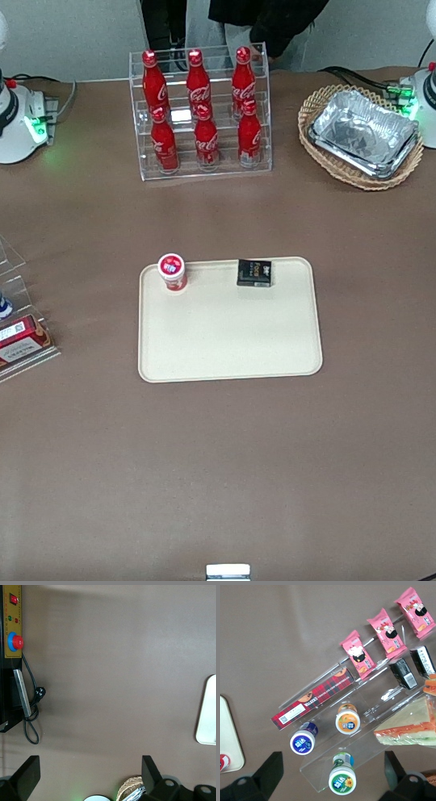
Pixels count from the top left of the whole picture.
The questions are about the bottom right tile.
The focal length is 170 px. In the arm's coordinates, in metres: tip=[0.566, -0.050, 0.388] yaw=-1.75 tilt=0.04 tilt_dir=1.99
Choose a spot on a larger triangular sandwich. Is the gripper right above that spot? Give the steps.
Larger triangular sandwich: at (411, 727)
Where the gripper would land: (347, 691)
Error right in the picture: about 0.129 m
Error up in the picture: about -0.042 m
Picture right, in the arm's axes = (cos(yaw), sin(yaw)) = (cos(-1.75), sin(-1.75)) = (-0.178, -0.984)
Picture up, in the arm's axes = (-sin(yaw), cos(yaw)) = (0.984, -0.178)
Move = error right * picture right + error up * picture up = 0.129 * (-0.178, -0.984) + (-0.042) * (0.984, -0.178) = (-0.064, -0.119) m
Goal = tip + move = (0.566, -0.050) + (-0.064, -0.119) = (0.502, -0.169) m
Distance to move = sqrt((-0.064)^2 + (-0.119)^2) = 0.135 m
Lined up (within 0.02 m)? 0.135 >= 0.02, so no
